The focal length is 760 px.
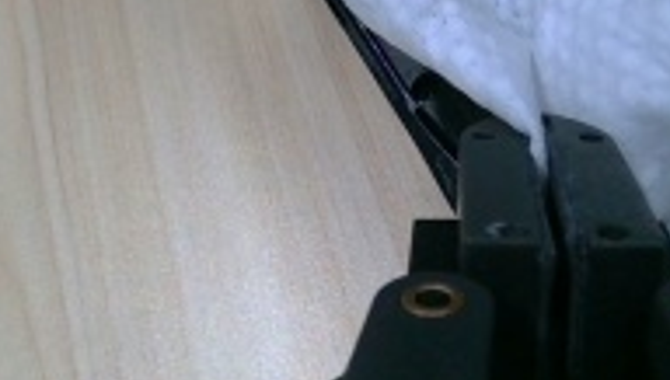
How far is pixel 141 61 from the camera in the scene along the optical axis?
0.19m

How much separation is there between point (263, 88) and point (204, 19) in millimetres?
30

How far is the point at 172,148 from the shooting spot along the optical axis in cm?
17.1

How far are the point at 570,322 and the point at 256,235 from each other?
3.51 inches

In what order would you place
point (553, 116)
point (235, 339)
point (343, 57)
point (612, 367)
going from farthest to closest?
point (343, 57) > point (235, 339) > point (553, 116) > point (612, 367)

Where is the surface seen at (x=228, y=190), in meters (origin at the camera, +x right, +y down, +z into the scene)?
(-0.021, 0.000, 0.161)

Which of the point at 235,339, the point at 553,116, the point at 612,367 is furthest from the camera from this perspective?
the point at 235,339

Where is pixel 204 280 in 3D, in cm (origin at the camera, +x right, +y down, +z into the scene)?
(-2.4, 1.7, 15.2)

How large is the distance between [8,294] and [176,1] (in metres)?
0.08

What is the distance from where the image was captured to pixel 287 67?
0.17m

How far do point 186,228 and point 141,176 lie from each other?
0.02m

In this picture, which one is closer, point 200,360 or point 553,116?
point 553,116

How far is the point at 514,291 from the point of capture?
73 mm

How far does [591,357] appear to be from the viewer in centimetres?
7.2

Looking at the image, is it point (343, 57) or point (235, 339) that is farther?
point (343, 57)

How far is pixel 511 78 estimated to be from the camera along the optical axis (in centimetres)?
9.4

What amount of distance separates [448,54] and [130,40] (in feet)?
0.38

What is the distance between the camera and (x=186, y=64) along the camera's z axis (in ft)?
0.60

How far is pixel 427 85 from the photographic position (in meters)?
0.12

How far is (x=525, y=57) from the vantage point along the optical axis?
0.317 feet

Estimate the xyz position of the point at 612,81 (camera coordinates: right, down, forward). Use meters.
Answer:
(0.035, -0.013, 0.091)

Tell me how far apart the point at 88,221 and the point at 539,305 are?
11.7 cm

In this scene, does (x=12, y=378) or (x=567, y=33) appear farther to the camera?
(x=12, y=378)
